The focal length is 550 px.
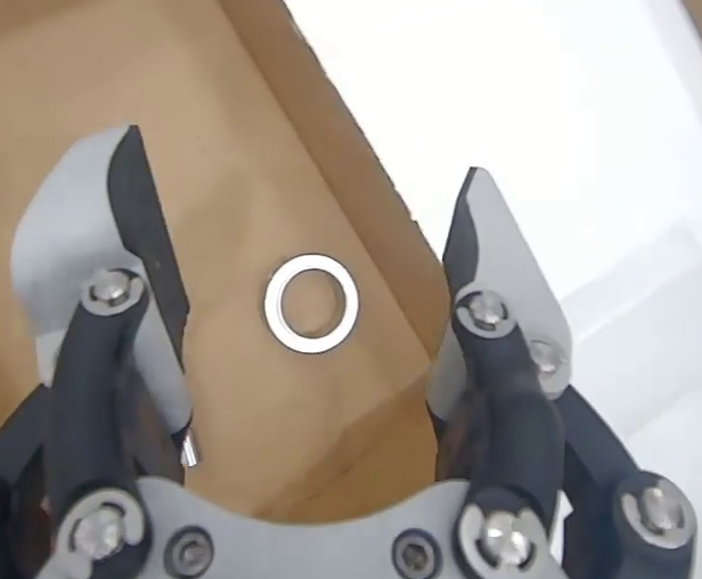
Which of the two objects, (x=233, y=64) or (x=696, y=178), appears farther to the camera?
(x=696, y=178)

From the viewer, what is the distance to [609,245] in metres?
0.398

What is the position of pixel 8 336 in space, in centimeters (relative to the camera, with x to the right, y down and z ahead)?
(-16.4, 2.6, 24.9)

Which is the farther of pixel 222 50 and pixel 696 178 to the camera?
pixel 696 178

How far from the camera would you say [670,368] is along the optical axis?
420 millimetres

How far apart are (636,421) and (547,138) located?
0.635 feet

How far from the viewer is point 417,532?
6.9cm

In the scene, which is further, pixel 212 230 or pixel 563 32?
pixel 563 32

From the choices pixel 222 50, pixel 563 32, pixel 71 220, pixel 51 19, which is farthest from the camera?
pixel 563 32

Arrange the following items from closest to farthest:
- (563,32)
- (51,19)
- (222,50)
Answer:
(51,19) → (222,50) → (563,32)

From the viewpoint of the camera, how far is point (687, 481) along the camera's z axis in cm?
42.5

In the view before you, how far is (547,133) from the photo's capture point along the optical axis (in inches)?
14.88

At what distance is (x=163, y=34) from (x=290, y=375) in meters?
0.199

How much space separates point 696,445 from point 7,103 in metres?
0.488

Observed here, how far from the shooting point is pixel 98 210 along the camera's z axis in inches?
3.64

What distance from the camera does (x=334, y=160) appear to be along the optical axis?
29.2 cm

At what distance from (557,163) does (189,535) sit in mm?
370

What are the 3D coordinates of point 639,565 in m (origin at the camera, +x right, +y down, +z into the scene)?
(0.034, 0.032, 0.076)

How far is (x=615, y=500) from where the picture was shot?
8.1 cm

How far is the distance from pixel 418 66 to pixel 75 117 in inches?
8.29

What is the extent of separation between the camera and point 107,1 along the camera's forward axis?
0.253 m

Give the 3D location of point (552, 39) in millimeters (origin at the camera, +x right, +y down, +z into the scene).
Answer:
(142, -173, 379)

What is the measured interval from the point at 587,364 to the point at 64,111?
351 millimetres
